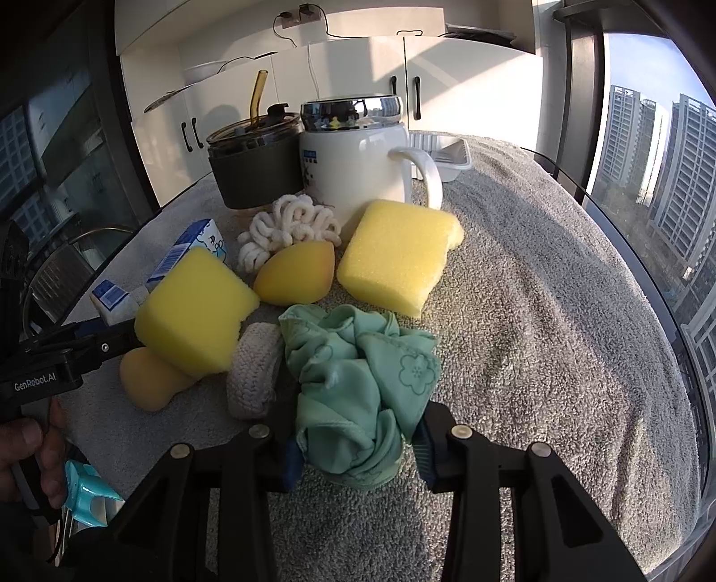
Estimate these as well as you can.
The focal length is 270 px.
the green cloth @ (369, 374)_width: 5 centimeters
the green cloth @ (369, 374) distance from the yellow egg-shaped sponge @ (299, 273): 9 centimeters
